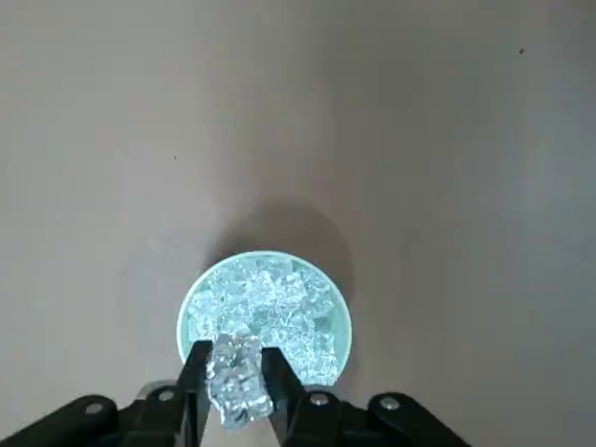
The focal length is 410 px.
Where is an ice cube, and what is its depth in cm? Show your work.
Location: (239, 397)
Edge pixels: (227, 334), (245, 423)
Size in the image = √((245 - 227)² + (423 - 334)²) = 91 px
Real size ≈ 3.0 cm
Distance = focal length × real size / size in the image = 410 × 3.0 / 91 = 13.5 cm
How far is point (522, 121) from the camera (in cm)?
33.9
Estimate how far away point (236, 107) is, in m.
0.34
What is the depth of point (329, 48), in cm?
32.9
